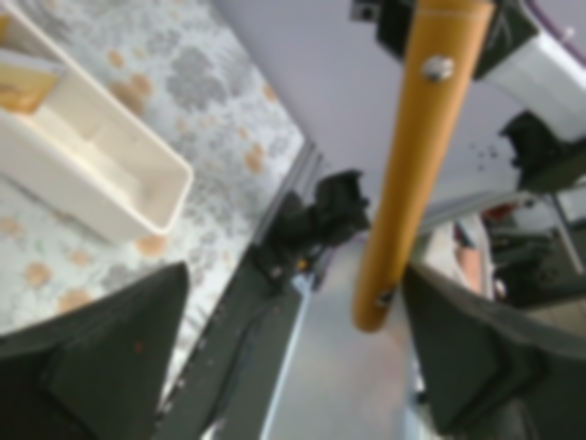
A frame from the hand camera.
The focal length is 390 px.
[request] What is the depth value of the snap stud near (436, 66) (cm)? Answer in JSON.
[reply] {"result_cm": 9.4}
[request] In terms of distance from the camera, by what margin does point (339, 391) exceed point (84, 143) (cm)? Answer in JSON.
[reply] {"result_cm": 19.2}
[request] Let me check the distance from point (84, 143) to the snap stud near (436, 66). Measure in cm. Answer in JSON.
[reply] {"result_cm": 37.9}
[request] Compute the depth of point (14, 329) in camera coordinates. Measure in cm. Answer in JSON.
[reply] {"result_cm": 28.6}
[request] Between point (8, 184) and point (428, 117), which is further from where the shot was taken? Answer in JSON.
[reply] {"result": "point (8, 184)"}
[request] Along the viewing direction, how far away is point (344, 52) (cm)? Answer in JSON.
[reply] {"result_cm": 75.8}
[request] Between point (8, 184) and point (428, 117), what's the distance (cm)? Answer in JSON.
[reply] {"result_cm": 34.4}
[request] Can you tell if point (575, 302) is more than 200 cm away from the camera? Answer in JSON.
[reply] {"result": true}
